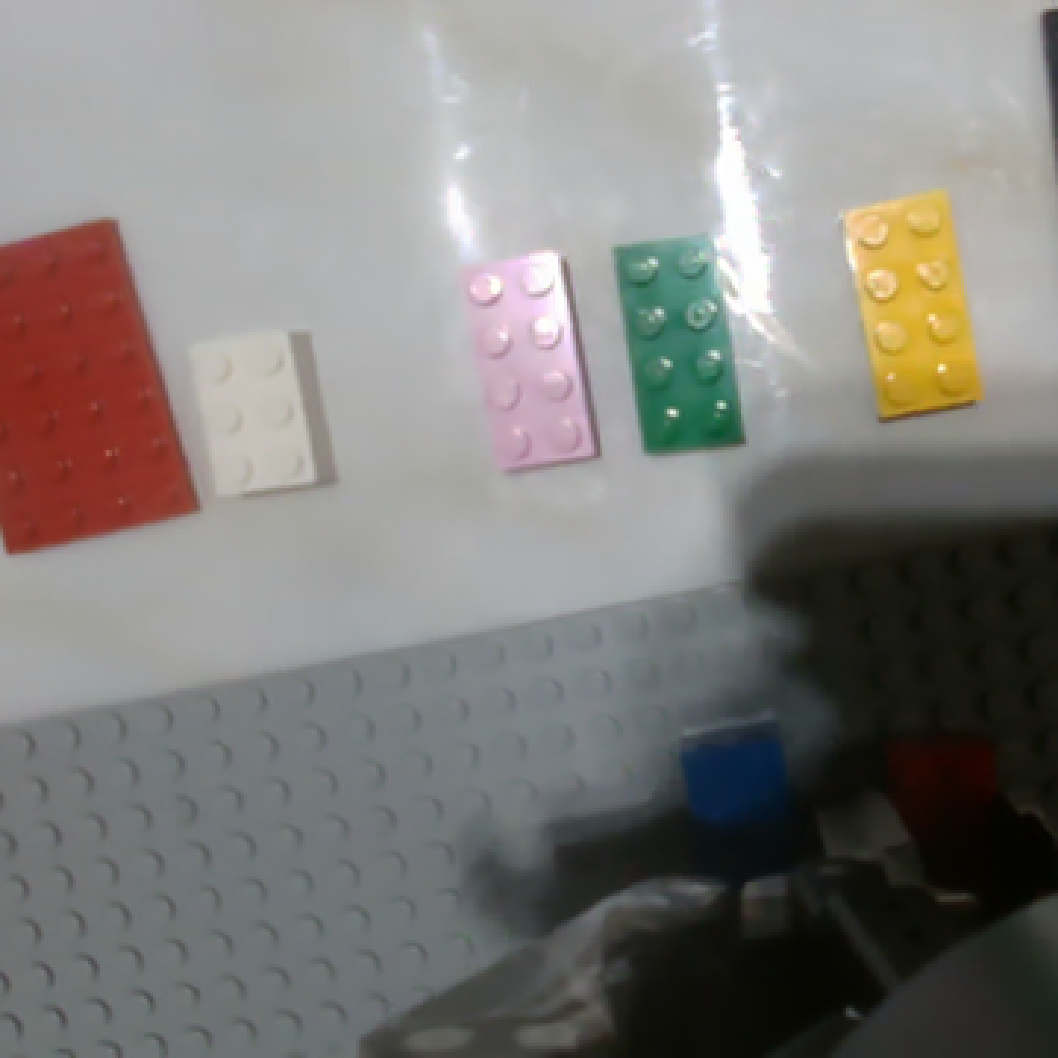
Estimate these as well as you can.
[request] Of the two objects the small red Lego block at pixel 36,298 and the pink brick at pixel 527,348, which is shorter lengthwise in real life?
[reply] pink brick
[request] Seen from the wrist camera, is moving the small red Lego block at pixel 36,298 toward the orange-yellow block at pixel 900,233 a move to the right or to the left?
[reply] right
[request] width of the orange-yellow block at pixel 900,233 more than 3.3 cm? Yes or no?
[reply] No
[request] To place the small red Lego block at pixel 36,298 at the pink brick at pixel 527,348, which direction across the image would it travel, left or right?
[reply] right
